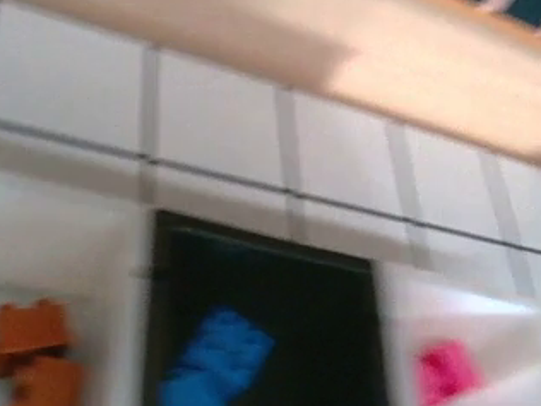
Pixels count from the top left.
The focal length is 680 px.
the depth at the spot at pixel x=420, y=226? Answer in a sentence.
In camera coordinates, the spot at pixel x=420, y=226 has a depth of 49.7 centimeters.
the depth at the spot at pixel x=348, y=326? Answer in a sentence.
In camera coordinates, the spot at pixel x=348, y=326 has a depth of 33.7 centimeters.
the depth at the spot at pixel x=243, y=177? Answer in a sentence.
In camera coordinates, the spot at pixel x=243, y=177 has a depth of 44.6 centimeters.
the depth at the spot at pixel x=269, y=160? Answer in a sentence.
In camera coordinates, the spot at pixel x=269, y=160 has a depth of 46.5 centimeters.
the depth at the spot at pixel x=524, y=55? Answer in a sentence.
In camera coordinates, the spot at pixel x=524, y=55 has a depth of 51.9 centimeters.
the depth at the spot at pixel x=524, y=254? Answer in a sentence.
In camera coordinates, the spot at pixel x=524, y=254 has a depth of 53.6 centimeters.
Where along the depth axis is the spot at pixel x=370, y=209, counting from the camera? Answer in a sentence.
The estimated depth of the spot at pixel x=370, y=209 from the camera is 48.3 centimeters.
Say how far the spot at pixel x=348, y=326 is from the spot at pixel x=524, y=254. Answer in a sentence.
A straight line from the spot at pixel x=348, y=326 to the spot at pixel x=524, y=254 would be 26.0 centimeters long.
